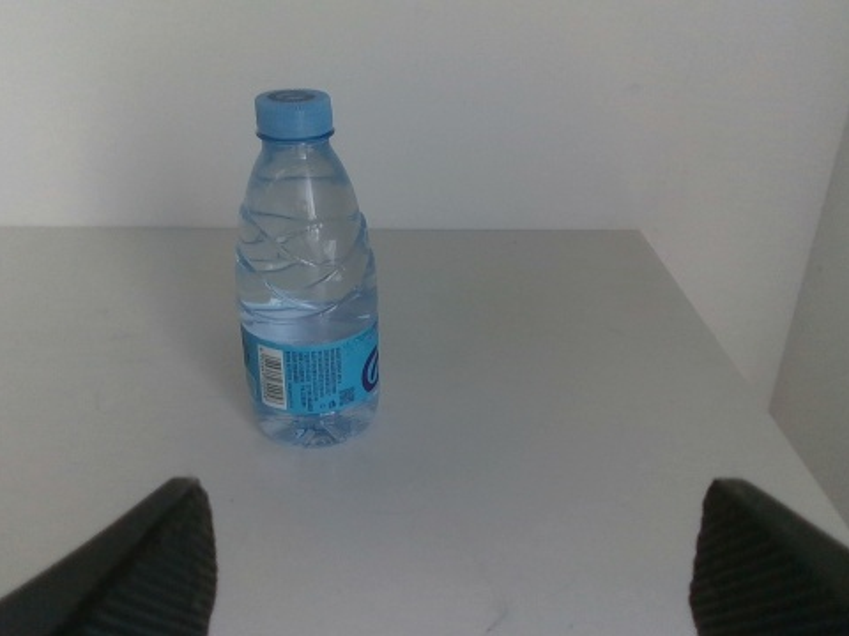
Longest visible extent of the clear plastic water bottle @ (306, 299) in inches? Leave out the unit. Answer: 6.5
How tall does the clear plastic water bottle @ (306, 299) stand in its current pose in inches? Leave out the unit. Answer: 6.8
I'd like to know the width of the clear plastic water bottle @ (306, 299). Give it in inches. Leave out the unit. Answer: 2.4
